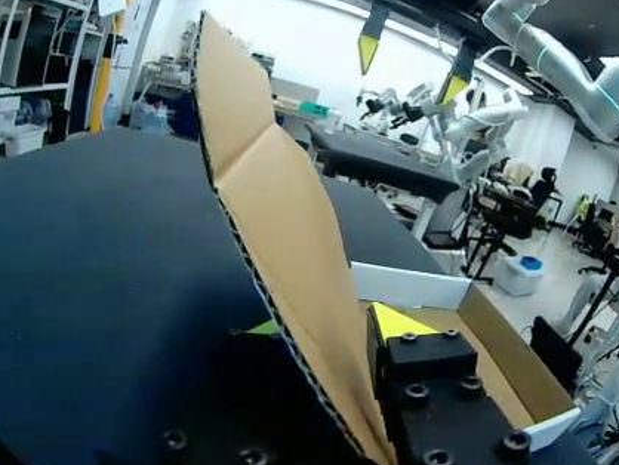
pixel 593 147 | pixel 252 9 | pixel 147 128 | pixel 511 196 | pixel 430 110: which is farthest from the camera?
pixel 593 147

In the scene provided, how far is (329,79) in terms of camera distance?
4366 mm

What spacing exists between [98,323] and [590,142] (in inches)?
291.41

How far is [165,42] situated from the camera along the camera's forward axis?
4.005 metres

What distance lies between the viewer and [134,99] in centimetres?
379.8

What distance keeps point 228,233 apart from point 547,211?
6537mm

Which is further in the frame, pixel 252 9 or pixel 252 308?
pixel 252 9

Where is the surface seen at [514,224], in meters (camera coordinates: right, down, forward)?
(1.753, -0.021, 2.283)

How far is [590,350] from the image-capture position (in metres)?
1.576

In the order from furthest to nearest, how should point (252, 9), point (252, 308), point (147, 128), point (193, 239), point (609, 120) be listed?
point (252, 9) > point (147, 128) > point (609, 120) > point (193, 239) > point (252, 308)

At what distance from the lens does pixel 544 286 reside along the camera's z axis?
242.5 cm

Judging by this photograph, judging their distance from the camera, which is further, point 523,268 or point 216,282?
point 523,268

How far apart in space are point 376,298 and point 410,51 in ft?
16.852

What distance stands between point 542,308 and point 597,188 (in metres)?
5.167

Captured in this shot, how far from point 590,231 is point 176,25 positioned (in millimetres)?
8157

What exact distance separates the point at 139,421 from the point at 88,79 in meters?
4.203

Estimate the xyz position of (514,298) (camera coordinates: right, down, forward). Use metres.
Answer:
(1.610, 0.588, 2.085)

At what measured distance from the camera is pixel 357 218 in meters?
0.515

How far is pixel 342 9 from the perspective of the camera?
395.9 centimetres

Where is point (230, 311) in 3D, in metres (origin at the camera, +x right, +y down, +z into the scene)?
(-0.062, 0.062, 0.233)

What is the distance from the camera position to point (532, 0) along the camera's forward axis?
28.9 centimetres

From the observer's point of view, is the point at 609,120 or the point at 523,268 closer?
the point at 609,120

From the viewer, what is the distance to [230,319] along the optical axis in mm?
226
